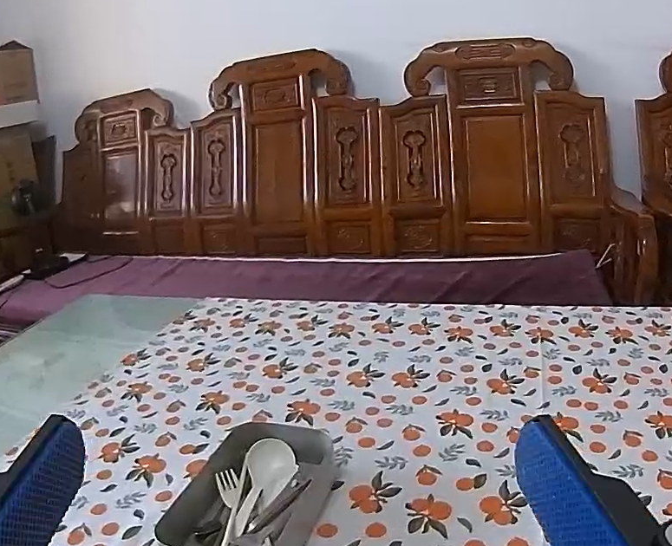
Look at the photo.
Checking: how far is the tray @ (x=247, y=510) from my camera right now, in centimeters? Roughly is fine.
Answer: 50 centimeters
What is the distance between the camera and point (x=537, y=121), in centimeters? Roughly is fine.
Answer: 147 centimeters
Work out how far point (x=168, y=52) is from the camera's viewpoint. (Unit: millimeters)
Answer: 1863 millimeters
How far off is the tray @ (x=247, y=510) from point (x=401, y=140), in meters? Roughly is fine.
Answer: 1.34 meters
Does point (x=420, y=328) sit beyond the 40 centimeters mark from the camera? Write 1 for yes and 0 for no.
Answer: 1
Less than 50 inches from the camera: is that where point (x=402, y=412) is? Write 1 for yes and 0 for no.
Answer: 1
